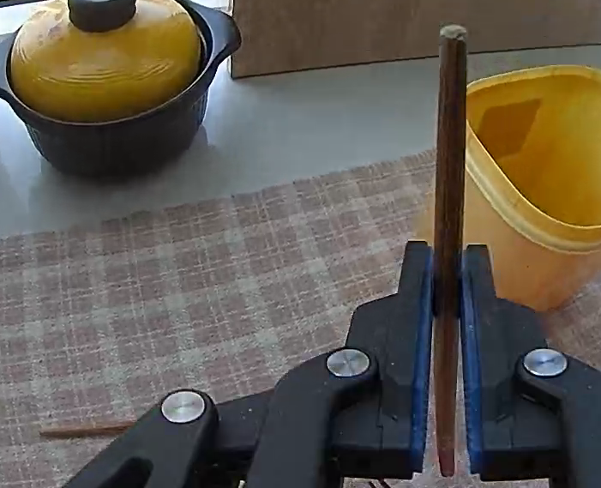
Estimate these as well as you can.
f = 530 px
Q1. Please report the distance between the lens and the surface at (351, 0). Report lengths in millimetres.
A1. 436 millimetres.

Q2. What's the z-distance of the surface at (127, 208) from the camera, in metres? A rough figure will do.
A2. About 0.37 metres.

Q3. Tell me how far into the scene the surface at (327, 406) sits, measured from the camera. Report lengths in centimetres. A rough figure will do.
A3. Maybe 8 centimetres.

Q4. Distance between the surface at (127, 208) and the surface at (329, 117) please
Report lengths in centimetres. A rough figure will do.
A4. The distance is about 19 centimetres.

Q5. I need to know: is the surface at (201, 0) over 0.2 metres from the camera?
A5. Yes

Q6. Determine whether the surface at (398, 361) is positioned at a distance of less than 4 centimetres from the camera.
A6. No

